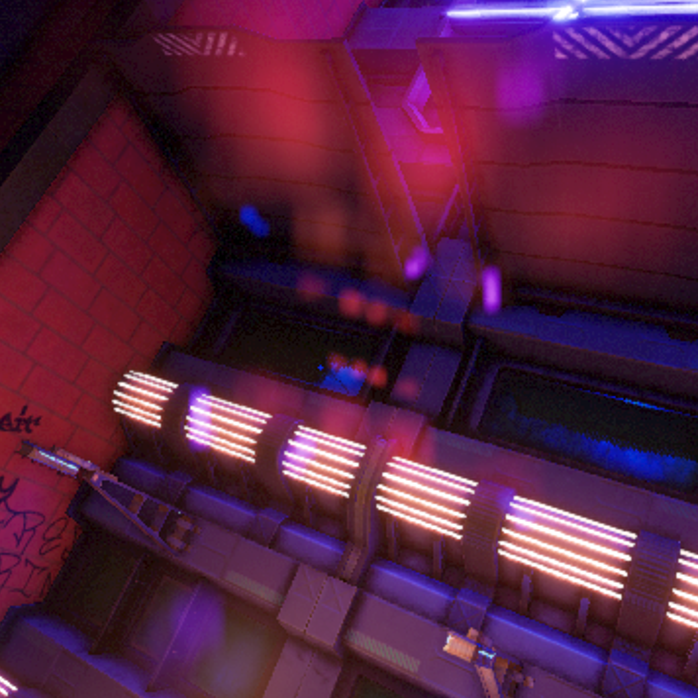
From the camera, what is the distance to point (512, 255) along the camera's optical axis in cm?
883

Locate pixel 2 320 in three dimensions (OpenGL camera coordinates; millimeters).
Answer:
(-4639, 384, -8566)

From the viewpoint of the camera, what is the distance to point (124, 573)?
33.6 ft

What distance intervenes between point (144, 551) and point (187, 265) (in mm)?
4854

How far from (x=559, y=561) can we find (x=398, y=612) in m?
2.12

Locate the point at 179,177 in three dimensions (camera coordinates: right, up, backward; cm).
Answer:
(-274, 279, -1026)

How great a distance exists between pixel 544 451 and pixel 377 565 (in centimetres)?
278

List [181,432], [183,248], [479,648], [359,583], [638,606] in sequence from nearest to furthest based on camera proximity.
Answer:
[479,648], [638,606], [359,583], [181,432], [183,248]

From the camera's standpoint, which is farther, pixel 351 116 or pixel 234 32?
pixel 351 116

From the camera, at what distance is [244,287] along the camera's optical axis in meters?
11.7

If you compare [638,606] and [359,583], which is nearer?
[638,606]

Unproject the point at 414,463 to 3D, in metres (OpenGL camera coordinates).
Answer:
(0.87, -1.50, -8.18)

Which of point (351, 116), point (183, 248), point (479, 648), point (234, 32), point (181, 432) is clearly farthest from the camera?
point (183, 248)

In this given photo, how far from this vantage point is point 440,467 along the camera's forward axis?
8.52 meters

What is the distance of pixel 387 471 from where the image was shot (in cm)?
817

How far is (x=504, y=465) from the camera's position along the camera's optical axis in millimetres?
8235

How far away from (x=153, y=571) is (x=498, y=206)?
7466mm

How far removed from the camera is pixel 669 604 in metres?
6.48

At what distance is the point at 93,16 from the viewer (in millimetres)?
9837

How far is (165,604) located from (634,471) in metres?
7.15

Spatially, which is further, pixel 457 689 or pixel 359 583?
pixel 359 583

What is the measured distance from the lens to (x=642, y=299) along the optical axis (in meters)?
8.33

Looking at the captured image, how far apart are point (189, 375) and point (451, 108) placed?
20.9ft
